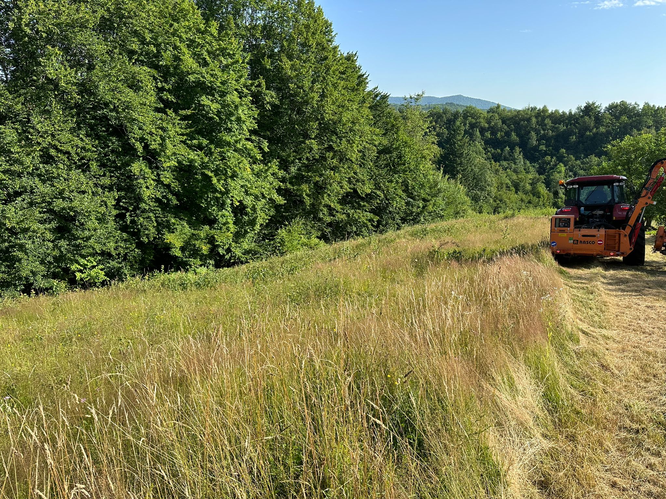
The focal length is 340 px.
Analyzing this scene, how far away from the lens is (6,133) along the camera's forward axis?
1155cm

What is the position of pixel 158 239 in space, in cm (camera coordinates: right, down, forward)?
(-818, -48, 1587)

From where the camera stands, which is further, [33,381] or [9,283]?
[9,283]

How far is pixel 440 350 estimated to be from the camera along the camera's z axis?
3.21m

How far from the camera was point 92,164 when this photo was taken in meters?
13.7

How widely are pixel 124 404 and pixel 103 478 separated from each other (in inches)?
27.6

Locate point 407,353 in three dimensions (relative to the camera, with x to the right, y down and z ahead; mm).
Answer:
(666, 930, 3016)

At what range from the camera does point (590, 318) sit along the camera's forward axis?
17.9 ft

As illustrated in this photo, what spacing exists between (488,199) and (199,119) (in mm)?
59414

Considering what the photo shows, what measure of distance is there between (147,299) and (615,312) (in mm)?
8726

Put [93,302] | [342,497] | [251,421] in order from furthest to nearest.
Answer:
[93,302]
[251,421]
[342,497]

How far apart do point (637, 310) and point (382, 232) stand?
76.6 ft

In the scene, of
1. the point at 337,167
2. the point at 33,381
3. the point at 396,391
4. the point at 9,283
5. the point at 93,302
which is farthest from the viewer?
the point at 337,167

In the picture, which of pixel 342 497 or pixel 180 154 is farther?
pixel 180 154

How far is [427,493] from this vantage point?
1961 millimetres

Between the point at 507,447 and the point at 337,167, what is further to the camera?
the point at 337,167

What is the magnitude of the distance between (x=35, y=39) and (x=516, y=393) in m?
18.5

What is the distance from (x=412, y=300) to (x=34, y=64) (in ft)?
54.3

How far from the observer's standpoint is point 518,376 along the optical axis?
3.26 meters

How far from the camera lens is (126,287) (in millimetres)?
8852

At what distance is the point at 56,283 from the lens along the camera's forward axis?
12875 millimetres

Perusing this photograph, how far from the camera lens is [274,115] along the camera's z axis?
2181 cm

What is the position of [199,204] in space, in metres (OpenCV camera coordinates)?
(-6.72, -2.29, 17.06)
